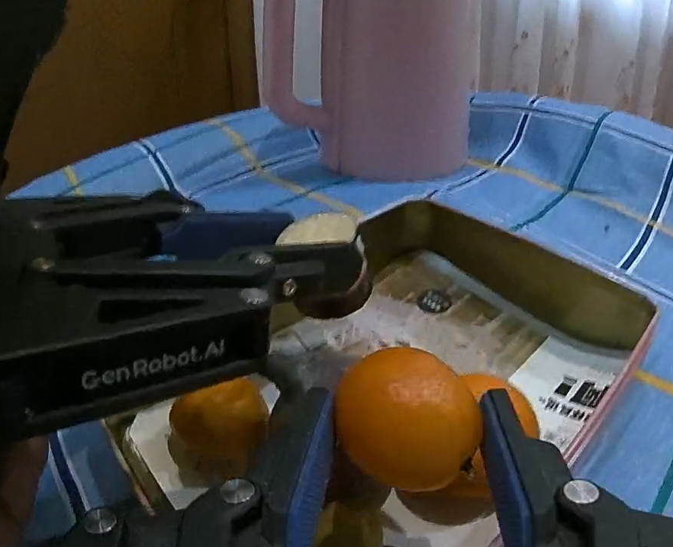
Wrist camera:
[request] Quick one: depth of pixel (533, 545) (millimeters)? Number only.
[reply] 63
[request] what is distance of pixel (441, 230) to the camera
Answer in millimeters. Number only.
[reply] 259
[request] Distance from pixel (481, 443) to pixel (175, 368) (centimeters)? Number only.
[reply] 7.4
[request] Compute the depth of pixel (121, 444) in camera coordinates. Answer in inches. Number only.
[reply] 7.0
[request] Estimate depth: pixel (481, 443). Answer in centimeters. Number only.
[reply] 10.7
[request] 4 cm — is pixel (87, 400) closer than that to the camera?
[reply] No.
